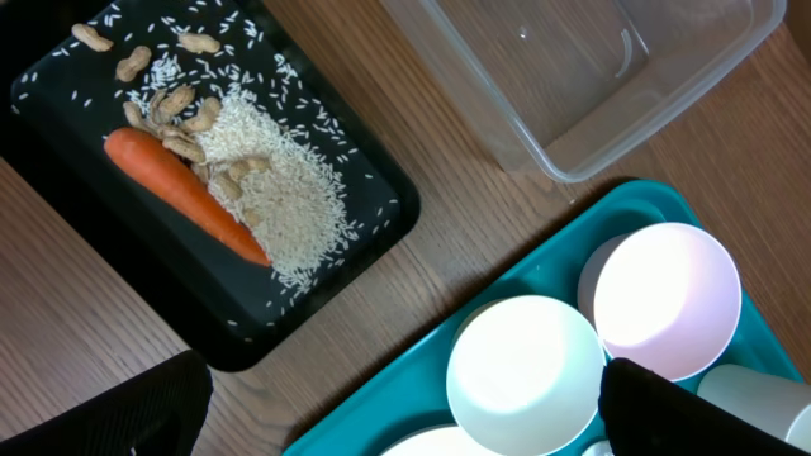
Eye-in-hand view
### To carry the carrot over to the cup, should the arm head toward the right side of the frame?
yes

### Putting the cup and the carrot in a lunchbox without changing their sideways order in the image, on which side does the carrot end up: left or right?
left

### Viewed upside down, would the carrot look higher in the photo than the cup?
no

